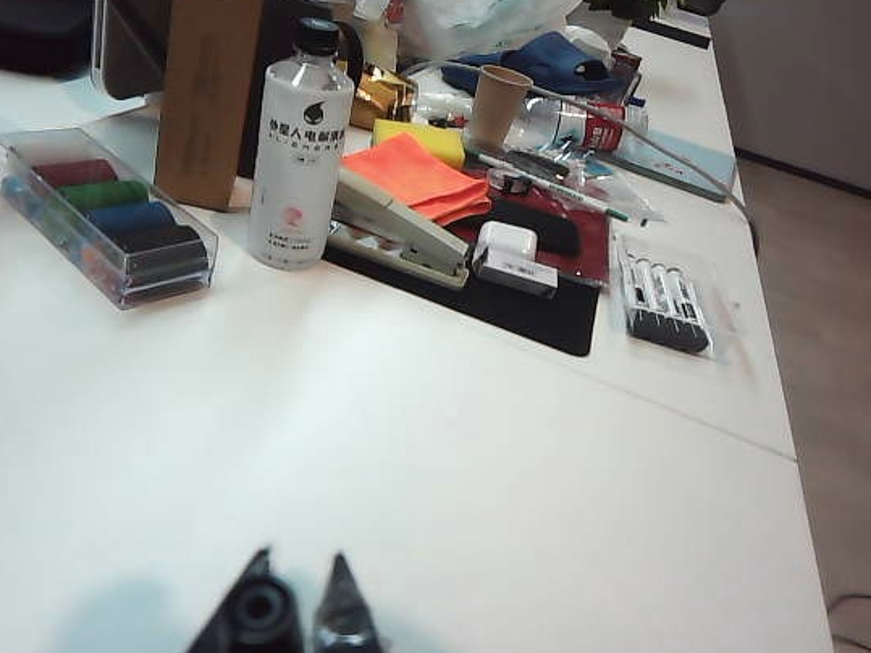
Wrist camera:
the white bottle at (309, 94) maximum length: 19.1 cm
